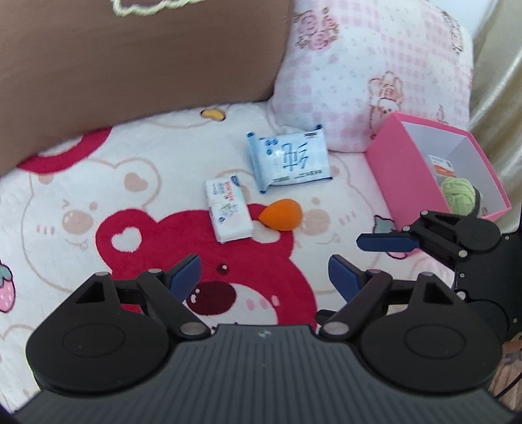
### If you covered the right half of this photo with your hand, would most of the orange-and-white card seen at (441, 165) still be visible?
No.

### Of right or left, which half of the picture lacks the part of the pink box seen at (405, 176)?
Left.

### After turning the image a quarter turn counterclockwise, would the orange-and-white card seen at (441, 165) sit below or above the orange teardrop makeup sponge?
Above.

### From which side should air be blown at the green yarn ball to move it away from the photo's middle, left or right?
Left.

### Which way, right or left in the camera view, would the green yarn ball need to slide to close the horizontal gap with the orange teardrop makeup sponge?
Left.

